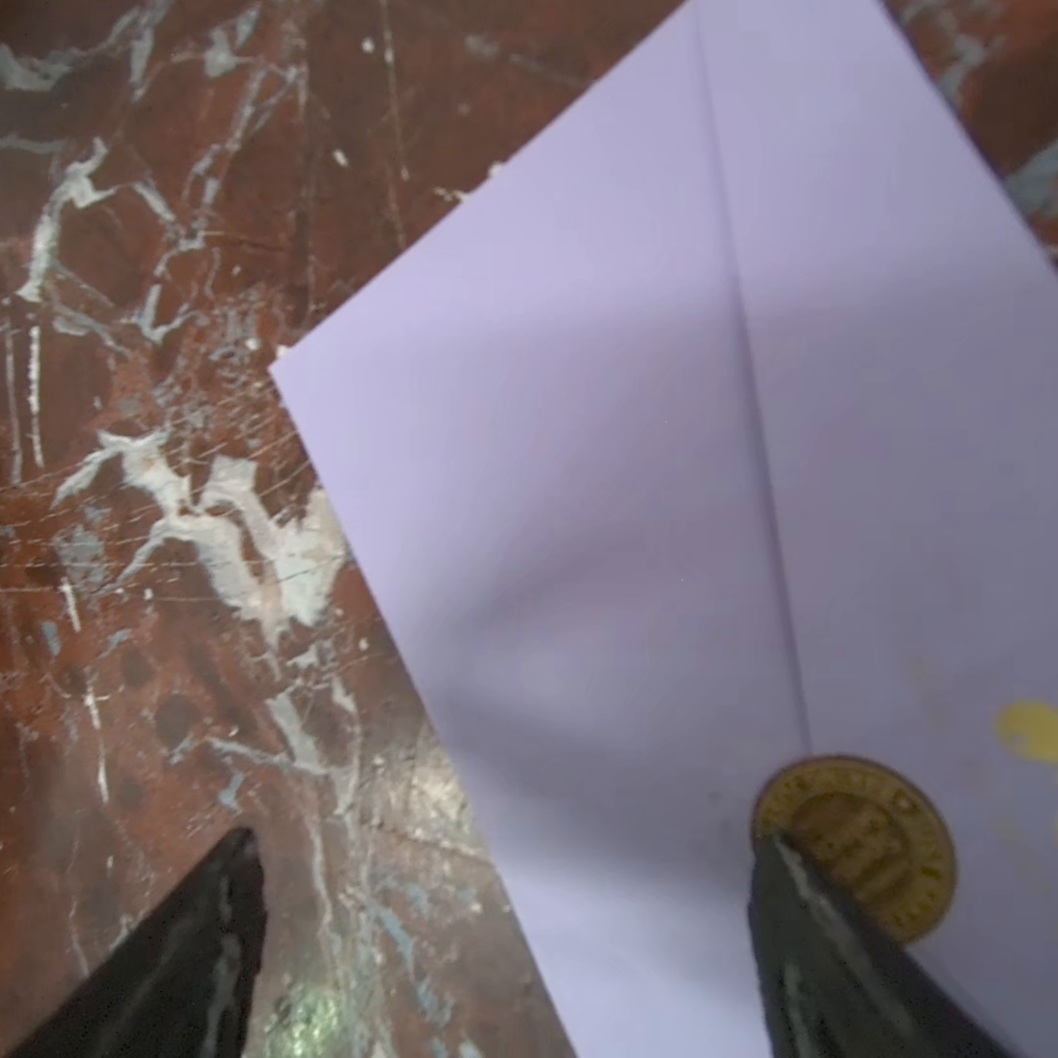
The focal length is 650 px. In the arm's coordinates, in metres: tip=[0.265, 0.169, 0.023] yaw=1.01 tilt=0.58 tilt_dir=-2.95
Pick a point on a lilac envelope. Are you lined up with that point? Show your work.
Lilac envelope: at (748, 464)
Spot straight below the gripper: (545, 802)
Offset right in the image: about 0.032 m
Offset up in the image: about 0.054 m
Image right, in the arm's axes = (cos(yaw), sin(yaw)) = (cos(1.01), sin(1.01)) = (0.532, 0.847)
Image up, in the arm's axes = (-sin(yaw), cos(yaw)) = (-0.847, 0.532)
Move = offset right * image right + offset up * image up = 0.032 * (0.532, 0.847) + 0.054 * (-0.847, 0.532) = (-0.029, 0.056) m
Goal = tip + move = (0.265, 0.169) + (-0.029, 0.056) = (0.236, 0.225) m
Length of the move = sqrt((-0.029)^2 + 0.056^2) = 0.063 m
Lined up (within 0.02 m)? 0.063 >= 0.02, so no
